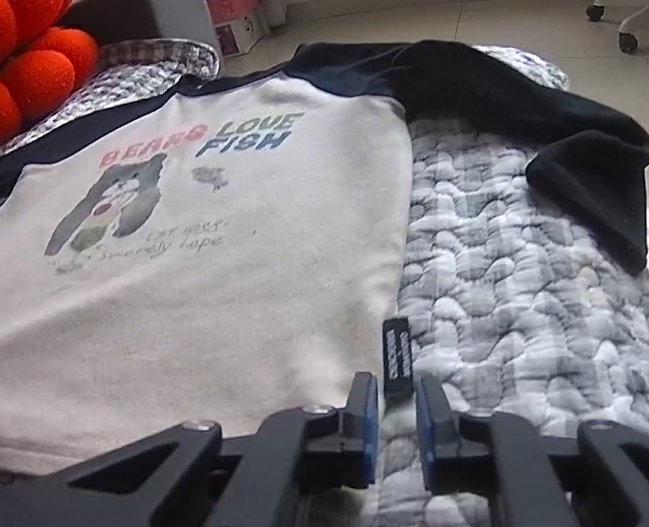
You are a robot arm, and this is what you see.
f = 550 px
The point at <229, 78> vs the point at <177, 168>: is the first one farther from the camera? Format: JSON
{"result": true}
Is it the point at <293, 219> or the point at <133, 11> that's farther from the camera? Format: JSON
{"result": "point at <133, 11>"}
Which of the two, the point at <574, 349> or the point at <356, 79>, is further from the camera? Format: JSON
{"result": "point at <356, 79>"}
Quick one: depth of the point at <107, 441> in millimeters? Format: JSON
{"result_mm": 224}
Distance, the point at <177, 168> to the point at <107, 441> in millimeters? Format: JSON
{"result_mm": 252}
